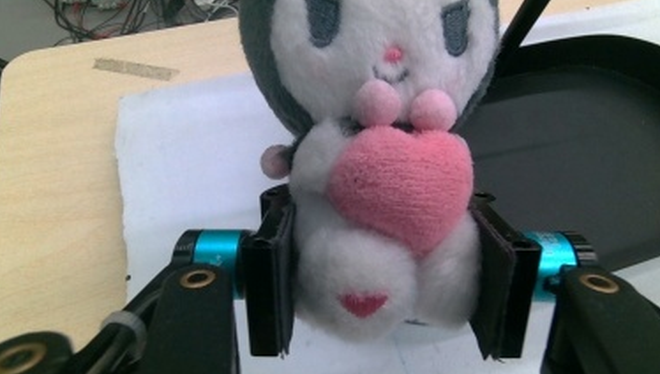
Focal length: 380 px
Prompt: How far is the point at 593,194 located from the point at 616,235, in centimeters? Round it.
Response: Roughly 3 centimeters in a straight line.

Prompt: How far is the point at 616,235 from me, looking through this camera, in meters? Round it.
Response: It's roughly 0.23 meters from the lens.

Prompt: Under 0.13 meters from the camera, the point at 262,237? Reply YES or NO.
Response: YES

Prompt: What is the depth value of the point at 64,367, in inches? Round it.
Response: It's about 2 inches away.

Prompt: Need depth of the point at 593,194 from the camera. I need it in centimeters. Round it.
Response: I'd estimate 24 centimeters.

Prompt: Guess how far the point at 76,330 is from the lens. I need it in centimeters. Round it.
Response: I'd say 21 centimeters.

